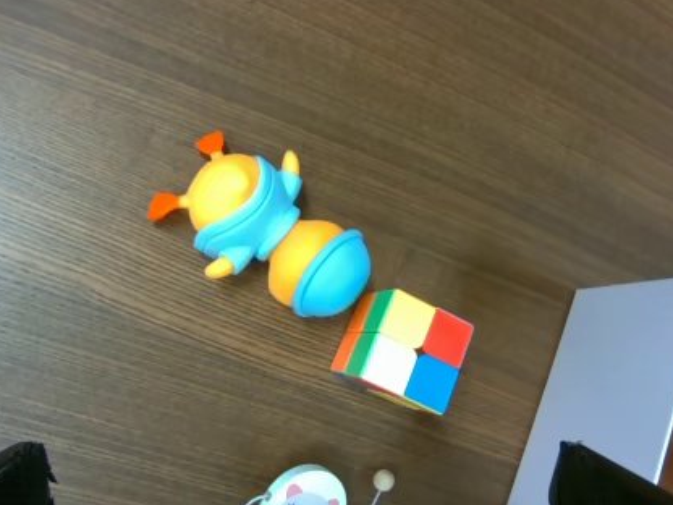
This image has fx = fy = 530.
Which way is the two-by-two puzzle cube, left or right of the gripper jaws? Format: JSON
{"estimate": "right"}

